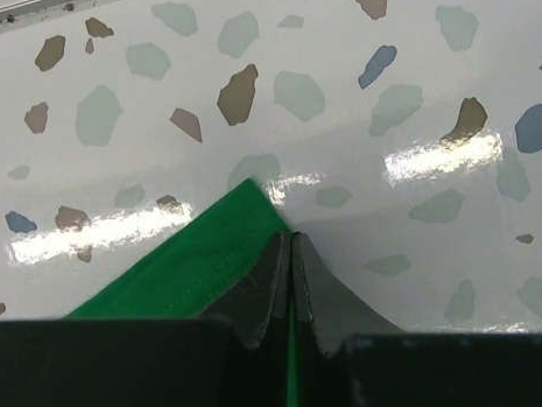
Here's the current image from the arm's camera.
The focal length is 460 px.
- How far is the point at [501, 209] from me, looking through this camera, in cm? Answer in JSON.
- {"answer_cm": 14.3}
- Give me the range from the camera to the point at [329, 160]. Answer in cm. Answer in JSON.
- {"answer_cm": 15.0}
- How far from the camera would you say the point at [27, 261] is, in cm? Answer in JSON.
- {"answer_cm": 16.8}
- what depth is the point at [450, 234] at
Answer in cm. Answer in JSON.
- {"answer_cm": 14.6}
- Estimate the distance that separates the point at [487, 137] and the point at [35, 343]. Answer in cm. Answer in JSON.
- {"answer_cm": 14.2}
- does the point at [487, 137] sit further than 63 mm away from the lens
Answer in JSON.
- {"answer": true}
